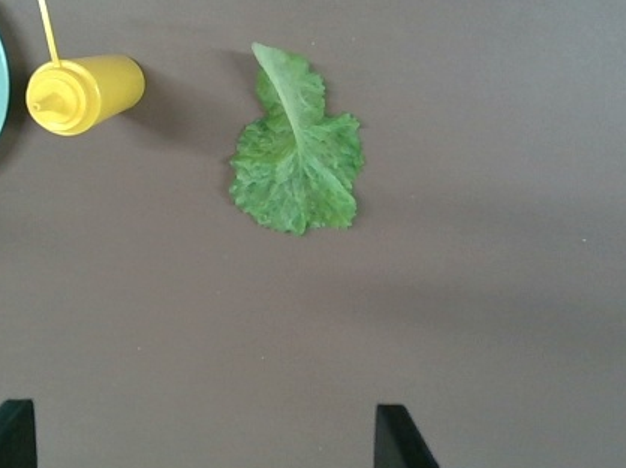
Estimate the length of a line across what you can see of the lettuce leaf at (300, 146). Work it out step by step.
True span ≈ 13.9 cm
Endpoints: (285, 230), (314, 73)
Span in pixels = √((314 − 285)² + (230 − 73)²) = 160 px
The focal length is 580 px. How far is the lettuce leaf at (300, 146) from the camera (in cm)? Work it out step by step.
Depth = focal length × true span ÷ span in pixels = 580 × 13.9 ÷ 160 = 50.4 cm
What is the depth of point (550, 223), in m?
0.515
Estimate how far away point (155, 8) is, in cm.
48.1
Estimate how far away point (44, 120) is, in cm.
36.0
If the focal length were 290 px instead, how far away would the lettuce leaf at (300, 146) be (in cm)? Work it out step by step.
Depth = focal length × true span ÷ span in pixels = 290 × 13.9 ÷ 160 = 25.2 cm
